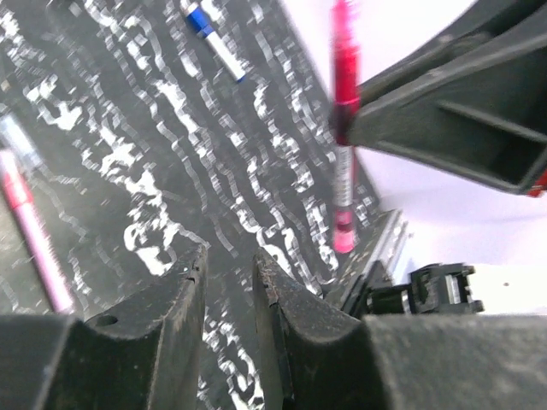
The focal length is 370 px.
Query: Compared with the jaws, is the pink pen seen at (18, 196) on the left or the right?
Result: left
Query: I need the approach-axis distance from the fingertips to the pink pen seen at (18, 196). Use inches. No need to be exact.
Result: 3
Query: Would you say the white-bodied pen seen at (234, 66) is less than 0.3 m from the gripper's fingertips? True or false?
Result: False
